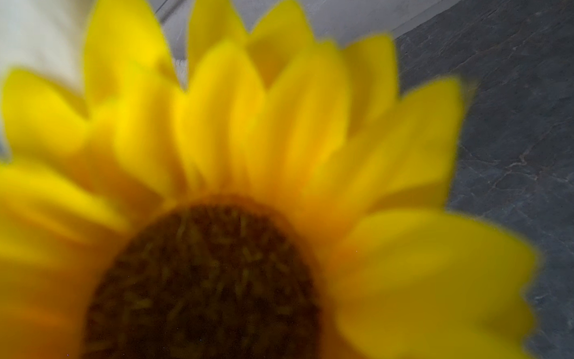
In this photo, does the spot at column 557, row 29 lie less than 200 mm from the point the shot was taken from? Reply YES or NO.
NO
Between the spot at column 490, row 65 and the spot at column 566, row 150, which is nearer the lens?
The spot at column 566, row 150.
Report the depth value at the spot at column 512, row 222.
Close to 250 mm.
